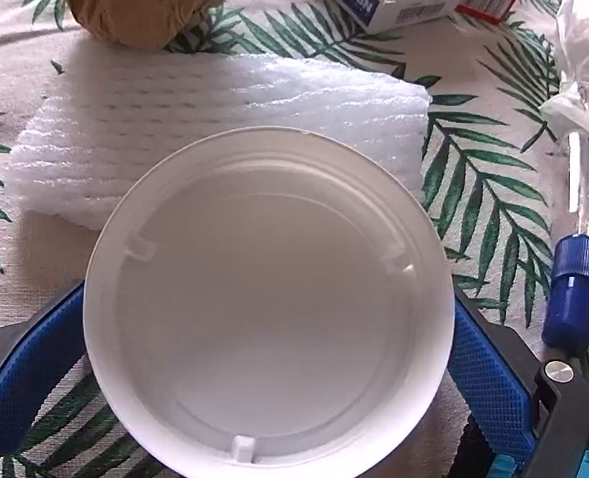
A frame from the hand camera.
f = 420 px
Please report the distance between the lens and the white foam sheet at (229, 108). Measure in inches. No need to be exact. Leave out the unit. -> 5
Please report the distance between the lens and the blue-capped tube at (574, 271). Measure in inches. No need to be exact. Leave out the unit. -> 5
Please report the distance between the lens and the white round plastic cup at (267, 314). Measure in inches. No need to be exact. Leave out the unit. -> 4
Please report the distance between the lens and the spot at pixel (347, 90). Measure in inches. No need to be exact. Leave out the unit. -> 5
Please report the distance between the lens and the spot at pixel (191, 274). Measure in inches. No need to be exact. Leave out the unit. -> 4
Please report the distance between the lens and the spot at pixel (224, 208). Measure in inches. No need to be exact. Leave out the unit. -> 4
